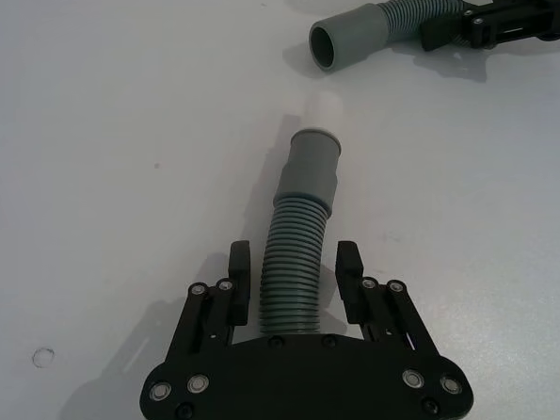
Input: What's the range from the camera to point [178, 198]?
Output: Maybe 19.0 cm.
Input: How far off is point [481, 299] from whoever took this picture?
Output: Somewhere near 18.9 cm.
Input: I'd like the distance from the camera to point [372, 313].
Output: Estimated at 13.9 cm.
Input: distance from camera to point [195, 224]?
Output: About 18.6 cm.
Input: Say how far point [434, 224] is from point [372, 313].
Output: Around 8.6 cm, point to point.
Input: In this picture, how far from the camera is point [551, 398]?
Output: About 17.6 cm.
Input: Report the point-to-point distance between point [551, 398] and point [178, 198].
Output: Looks like 20.8 cm.
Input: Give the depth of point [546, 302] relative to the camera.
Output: Somewhere near 20.0 cm.
